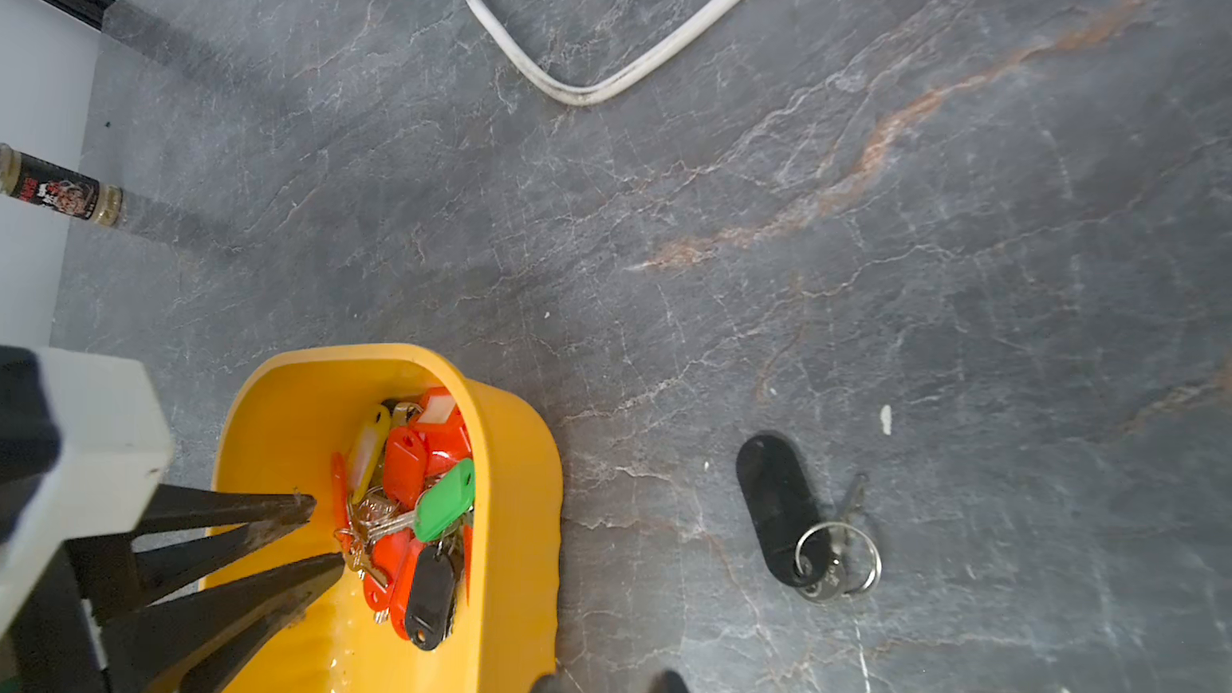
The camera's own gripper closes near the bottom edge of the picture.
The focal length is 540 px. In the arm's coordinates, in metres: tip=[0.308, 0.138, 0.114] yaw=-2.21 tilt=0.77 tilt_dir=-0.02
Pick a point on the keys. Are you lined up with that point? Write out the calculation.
Keys: at (422, 517)
Spot straight below the gripper: (761, 577)
Offset right in the image ~ -0.146 m
Offset up in the image ~ 0.014 m
Image right, in the arm's axes = (cos(yaw), sin(yaw)) = (cos(-2.21), sin(-2.21)) = (-0.597, -0.803)
Image up, in the arm's axes = (-sin(yaw), cos(yaw)) = (0.803, -0.597)
Move = offset right * image right + offset up * image up = -0.146 * (-0.597, -0.803) + 0.014 * (0.803, -0.597) = (0.098, 0.109) m
Goal = tip + move = (0.308, 0.138) + (0.098, 0.109) = (0.406, 0.247) m
Length of the move = sqrt(0.098**2 + 0.109**2) = 0.147 m
Lined up (within 0.02 m)? 0.147 >= 0.02, so no
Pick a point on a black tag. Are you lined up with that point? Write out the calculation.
Black tag: at (781, 517)
Spot straight below the gripper: (761, 577)
Offset right in the image ~ 0.009 m
Offset up in the image ~ 0.020 m
Image right, in the arm's axes = (cos(yaw), sin(yaw)) = (cos(-2.21), sin(-2.21)) = (-0.597, -0.803)
Image up, in the arm's axes = (-sin(yaw), cos(yaw)) = (0.803, -0.597)
Move = offset right * image right + offset up * image up = 0.009 * (-0.597, -0.803) + 0.020 * (0.803, -0.597) = (0.011, -0.019) m
Goal = tip + move = (0.308, 0.138) + (0.011, -0.019) = (0.319, 0.119) m
Length of the move = sqrt(0.011**2 + (-0.019)**2) = 0.022 m
Lined up (within 0.02 m)? 0.022 >= 0.02, so no
